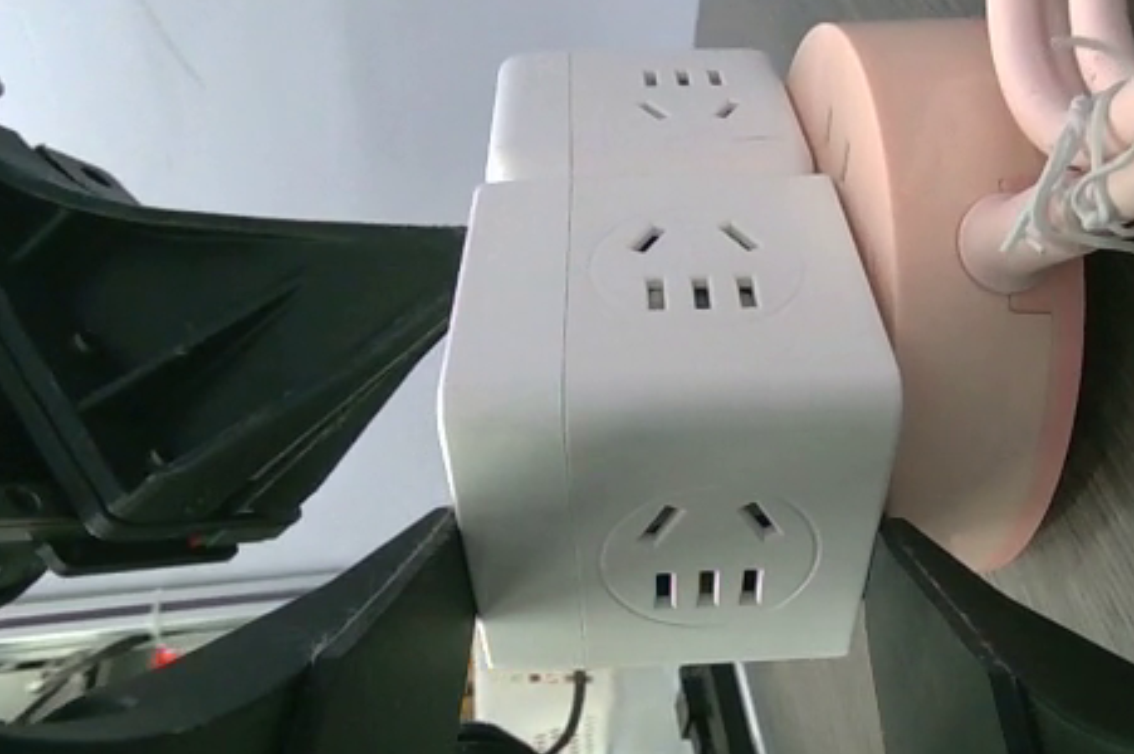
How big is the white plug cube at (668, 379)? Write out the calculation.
Real size ~ 7.4 cm
Edge pixels: (659, 178), (681, 663)
Apparent size = sqrt((681 - 659)**2 + (663 - 178)**2) = 485 px
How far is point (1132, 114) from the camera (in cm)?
10.8
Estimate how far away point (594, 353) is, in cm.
12.5
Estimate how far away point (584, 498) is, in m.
0.13
